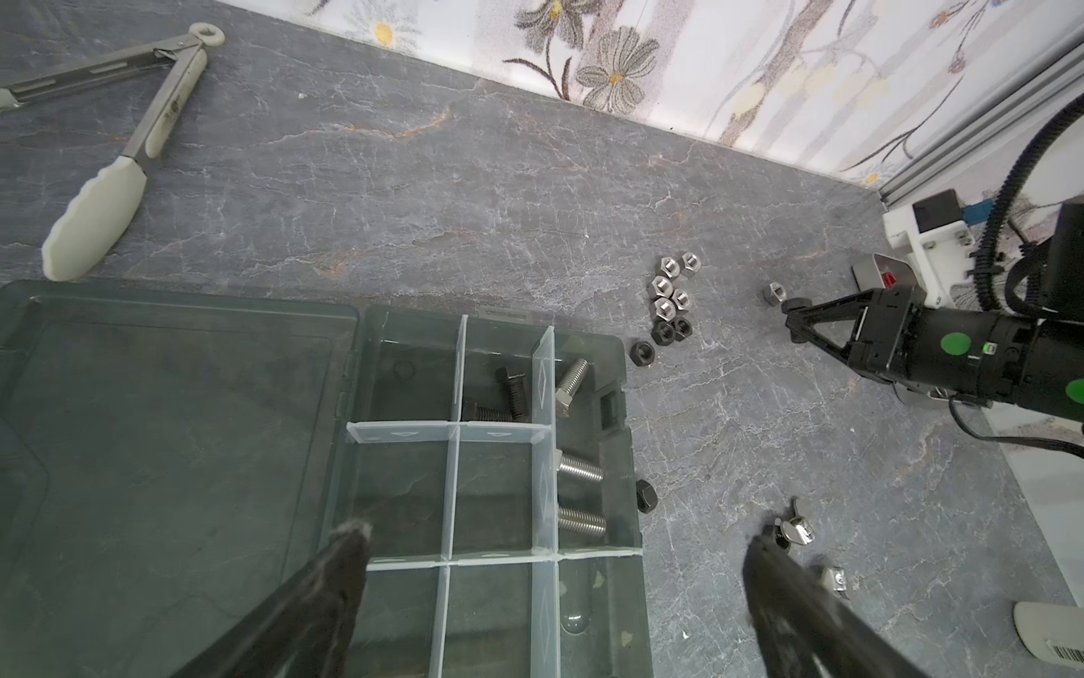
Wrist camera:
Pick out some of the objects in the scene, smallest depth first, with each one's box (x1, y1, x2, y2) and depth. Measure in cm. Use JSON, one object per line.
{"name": "clear plastic organizer box", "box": [322, 306, 652, 678], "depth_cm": 27.0}
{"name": "silver metal bolt", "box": [558, 506, 606, 538], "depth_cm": 27.8}
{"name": "silver metal bolt", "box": [557, 448, 604, 483], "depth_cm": 29.2}
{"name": "black metal bolt", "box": [496, 367, 530, 422], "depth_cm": 30.1}
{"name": "black hex nut", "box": [636, 479, 658, 514], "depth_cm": 30.2}
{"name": "silver metal bolt", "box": [554, 359, 589, 418], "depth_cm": 31.6}
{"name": "black hex nut", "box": [630, 341, 655, 367], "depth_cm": 37.5}
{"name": "black hex nut", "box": [652, 320, 675, 346], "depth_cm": 39.1}
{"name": "silver hex nut", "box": [653, 297, 677, 321], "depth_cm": 40.0}
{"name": "silver hex nut", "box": [650, 275, 674, 298], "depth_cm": 41.2}

